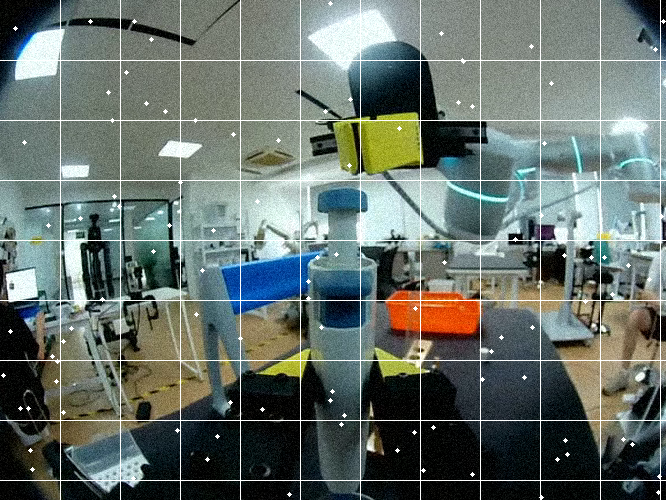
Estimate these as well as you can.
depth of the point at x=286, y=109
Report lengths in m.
2.6 m
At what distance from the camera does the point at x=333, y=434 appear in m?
0.1 m
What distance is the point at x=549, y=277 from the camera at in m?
3.4 m
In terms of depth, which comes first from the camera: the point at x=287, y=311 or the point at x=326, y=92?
the point at x=326, y=92
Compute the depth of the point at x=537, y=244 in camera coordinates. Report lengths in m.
3.6 m
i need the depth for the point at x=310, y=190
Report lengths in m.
6.7 m
